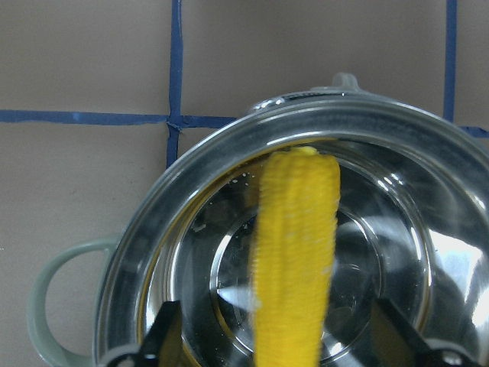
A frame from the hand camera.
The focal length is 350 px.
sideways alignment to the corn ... 14 millimetres to the right.
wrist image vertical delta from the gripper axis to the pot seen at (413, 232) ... 12 millimetres up.
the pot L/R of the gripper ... Right.
